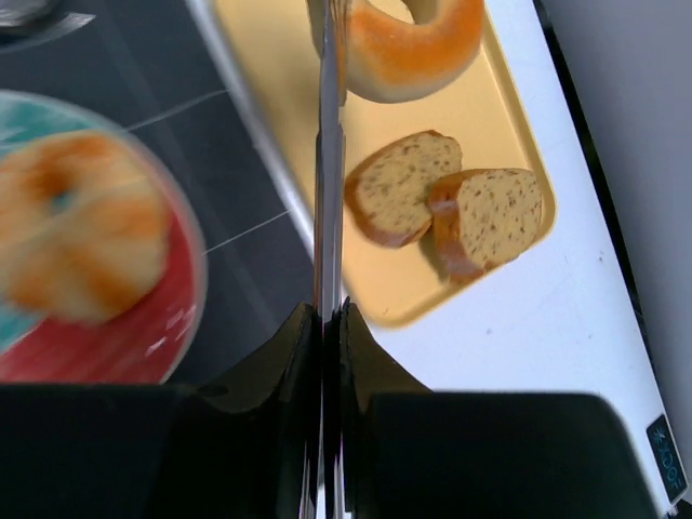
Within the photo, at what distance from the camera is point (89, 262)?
22.9 cm

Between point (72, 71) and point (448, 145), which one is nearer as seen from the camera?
point (72, 71)

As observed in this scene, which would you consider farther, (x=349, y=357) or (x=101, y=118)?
(x=101, y=118)

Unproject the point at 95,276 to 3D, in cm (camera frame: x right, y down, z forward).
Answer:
(-13.8, 0.6, 23.1)

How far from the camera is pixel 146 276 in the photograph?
0.807 ft

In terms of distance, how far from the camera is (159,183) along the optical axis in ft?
0.84

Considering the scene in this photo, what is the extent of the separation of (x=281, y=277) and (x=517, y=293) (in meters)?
0.23

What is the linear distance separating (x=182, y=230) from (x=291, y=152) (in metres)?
0.10

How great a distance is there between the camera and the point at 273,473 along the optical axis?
0.06 meters

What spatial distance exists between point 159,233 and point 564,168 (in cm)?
37.5

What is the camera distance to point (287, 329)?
11.7 centimetres

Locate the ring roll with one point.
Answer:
(416, 44)

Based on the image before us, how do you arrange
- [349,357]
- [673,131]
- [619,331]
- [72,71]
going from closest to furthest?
[349,357] < [72,71] < [673,131] < [619,331]

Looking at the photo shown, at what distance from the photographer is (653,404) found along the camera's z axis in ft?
1.56

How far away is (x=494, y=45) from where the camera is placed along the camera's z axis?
36.9 cm

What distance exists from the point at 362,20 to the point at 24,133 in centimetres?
21.4

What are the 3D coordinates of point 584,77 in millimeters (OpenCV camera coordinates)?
(237, -188, 418)

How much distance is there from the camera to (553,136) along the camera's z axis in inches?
16.11
